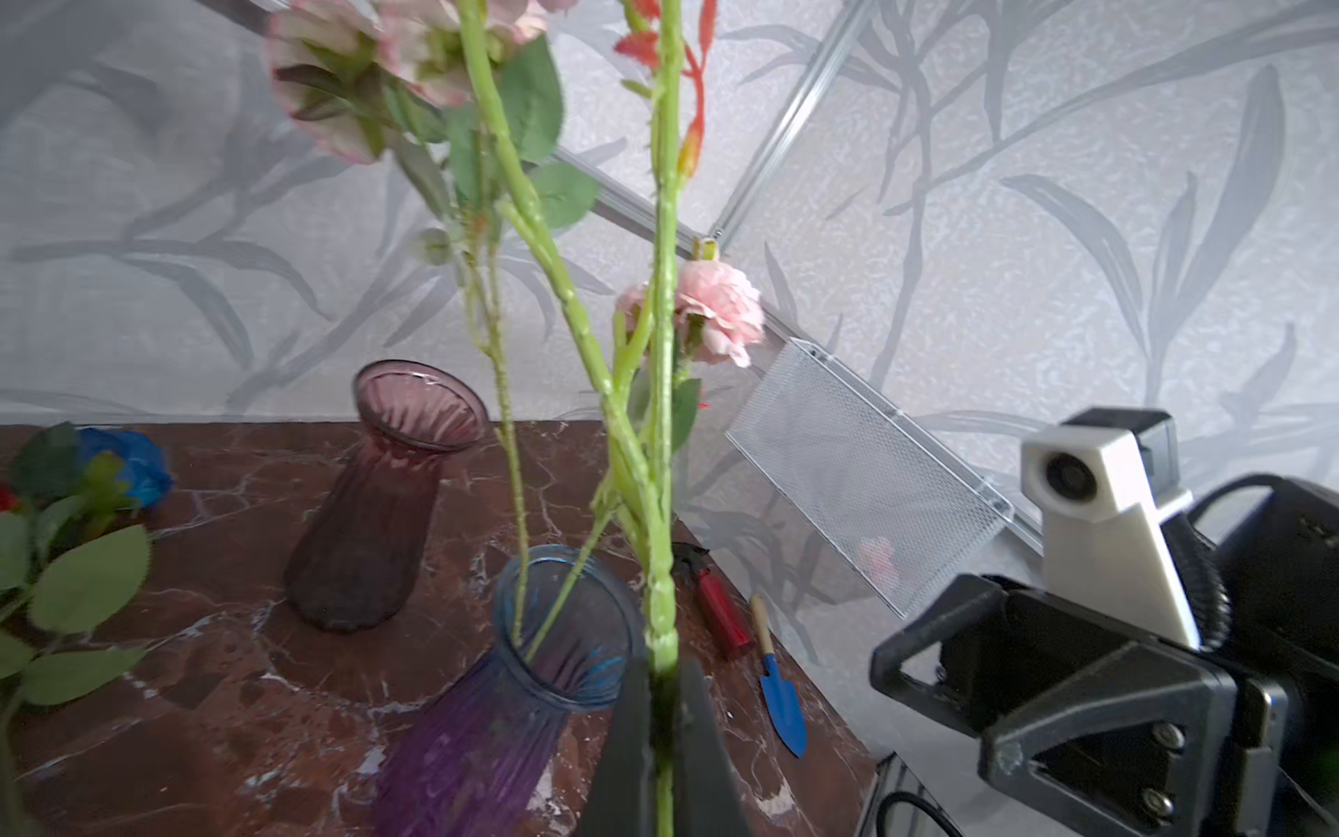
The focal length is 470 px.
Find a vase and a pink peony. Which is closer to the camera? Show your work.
Vase: at (351, 573), depth ≈ 38.3 cm
Pink peony: at (718, 298), depth ≈ 29.9 cm
Comparison: 29.9 < 38.3
Closer: pink peony
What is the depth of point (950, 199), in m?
0.68
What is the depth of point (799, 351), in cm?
73.2
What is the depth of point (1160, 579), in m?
0.18
